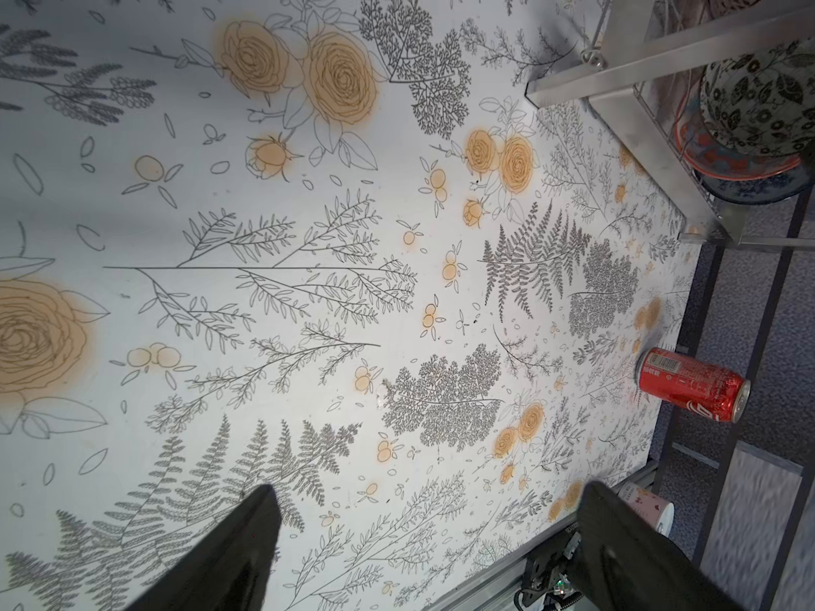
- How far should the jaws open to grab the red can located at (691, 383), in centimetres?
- ~6.3 cm
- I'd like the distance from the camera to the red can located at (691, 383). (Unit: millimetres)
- ~447 mm
